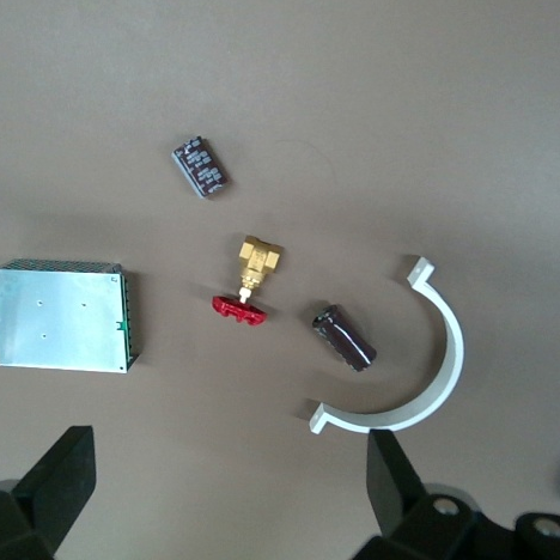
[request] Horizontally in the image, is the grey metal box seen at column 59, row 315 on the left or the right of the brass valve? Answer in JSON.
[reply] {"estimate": "left"}
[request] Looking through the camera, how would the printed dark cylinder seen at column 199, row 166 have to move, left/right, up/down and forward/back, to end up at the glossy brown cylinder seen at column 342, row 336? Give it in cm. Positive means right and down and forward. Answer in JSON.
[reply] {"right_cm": 12.6, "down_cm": 14.7, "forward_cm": 3.4}
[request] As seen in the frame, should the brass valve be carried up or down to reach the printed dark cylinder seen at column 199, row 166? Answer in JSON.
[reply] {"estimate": "up"}
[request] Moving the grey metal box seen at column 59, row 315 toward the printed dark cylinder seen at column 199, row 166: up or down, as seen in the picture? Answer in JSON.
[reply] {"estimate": "up"}
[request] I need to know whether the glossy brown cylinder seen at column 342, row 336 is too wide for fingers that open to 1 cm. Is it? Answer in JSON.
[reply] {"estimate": true}
